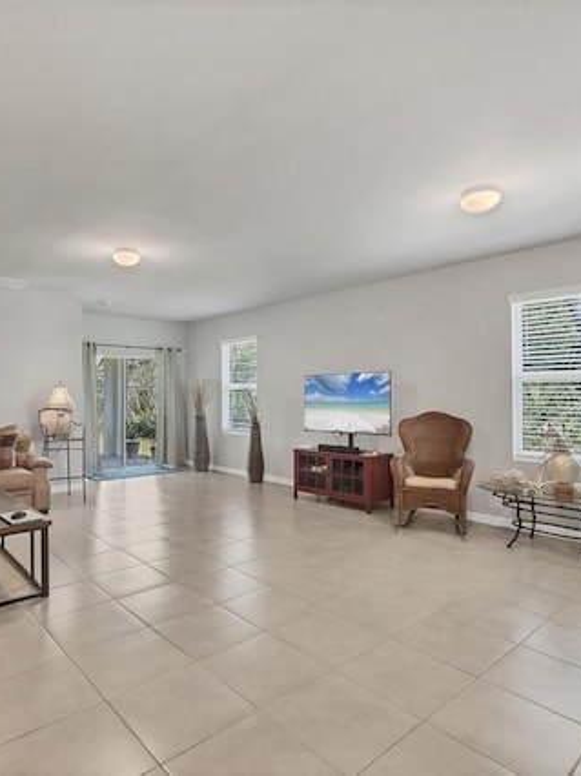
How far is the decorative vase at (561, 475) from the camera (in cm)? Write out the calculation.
Edge pixels: (561, 452), (561, 498)
Actual size ≈ 35.3 cm
Apparent size = 498 - 452 = 46 px
Focal length ≈ 490 px
Distance from the camera = focal length * actual size / apparent size = 490 * 35.3 / 46 = 376.0 cm
